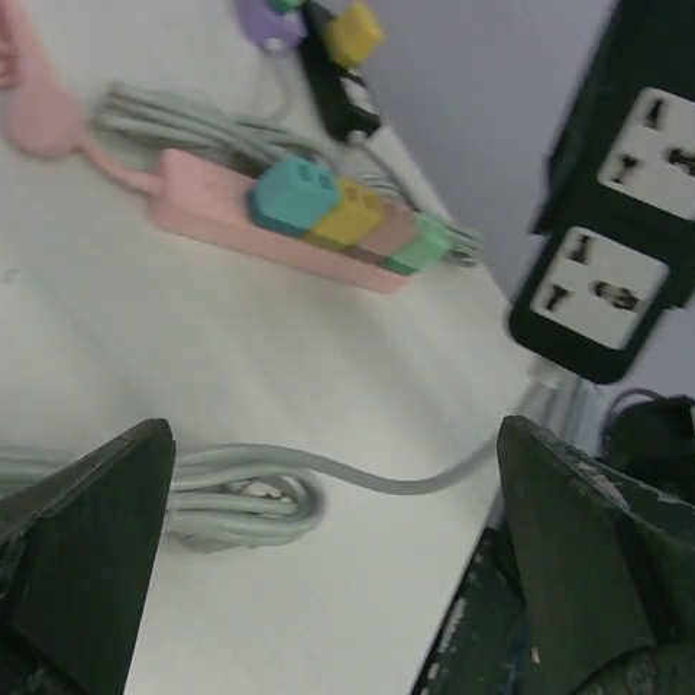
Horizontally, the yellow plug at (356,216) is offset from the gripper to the right.
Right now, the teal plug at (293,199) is twenty-six centimetres from the gripper tips.
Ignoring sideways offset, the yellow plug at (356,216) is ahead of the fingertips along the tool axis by twenty-five centimetres.
